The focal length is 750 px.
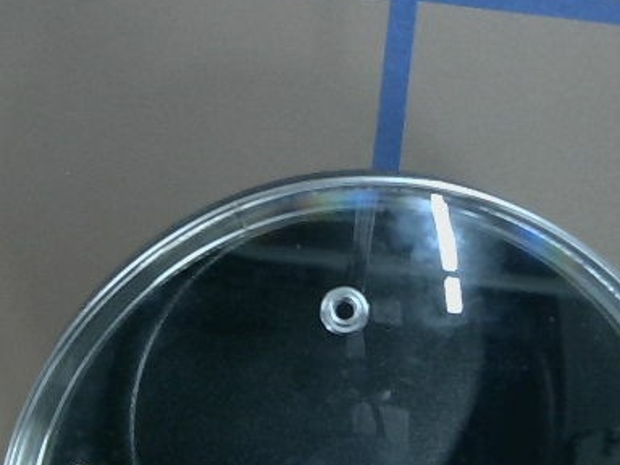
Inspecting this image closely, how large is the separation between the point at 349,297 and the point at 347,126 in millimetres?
65

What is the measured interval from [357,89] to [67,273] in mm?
122

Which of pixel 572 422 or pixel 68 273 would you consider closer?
pixel 572 422

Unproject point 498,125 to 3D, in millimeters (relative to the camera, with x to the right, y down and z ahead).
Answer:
(69, -39, 270)

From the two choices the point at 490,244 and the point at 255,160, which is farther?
the point at 255,160

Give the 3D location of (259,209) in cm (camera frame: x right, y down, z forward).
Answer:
(-1.4, -0.7, 20.9)

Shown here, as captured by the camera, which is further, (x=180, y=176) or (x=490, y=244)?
(x=180, y=176)

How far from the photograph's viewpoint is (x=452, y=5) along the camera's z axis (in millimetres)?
268

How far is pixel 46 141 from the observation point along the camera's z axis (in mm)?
267

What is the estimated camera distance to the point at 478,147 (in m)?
0.27

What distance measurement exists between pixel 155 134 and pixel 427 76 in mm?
100

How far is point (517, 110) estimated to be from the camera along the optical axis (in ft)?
0.89

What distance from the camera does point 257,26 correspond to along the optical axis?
10.51 inches

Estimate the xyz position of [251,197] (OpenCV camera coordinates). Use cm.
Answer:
(-1.6, -1.0, 20.7)

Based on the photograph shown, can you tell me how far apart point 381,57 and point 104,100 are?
101 millimetres

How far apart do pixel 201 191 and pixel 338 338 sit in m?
0.07

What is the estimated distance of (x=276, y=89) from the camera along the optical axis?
26.8 cm

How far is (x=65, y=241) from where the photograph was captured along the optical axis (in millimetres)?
268

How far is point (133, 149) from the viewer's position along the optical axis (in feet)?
0.88

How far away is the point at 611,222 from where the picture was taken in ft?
0.89

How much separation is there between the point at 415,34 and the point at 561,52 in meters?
0.05
